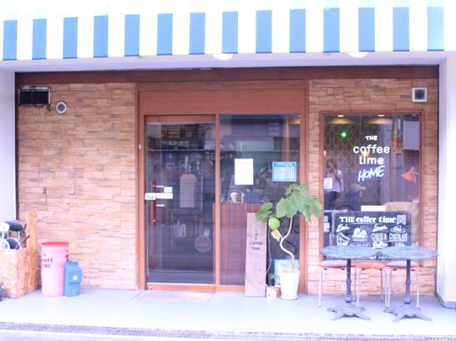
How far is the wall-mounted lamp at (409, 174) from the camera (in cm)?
583.4
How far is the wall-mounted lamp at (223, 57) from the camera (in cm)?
515.6
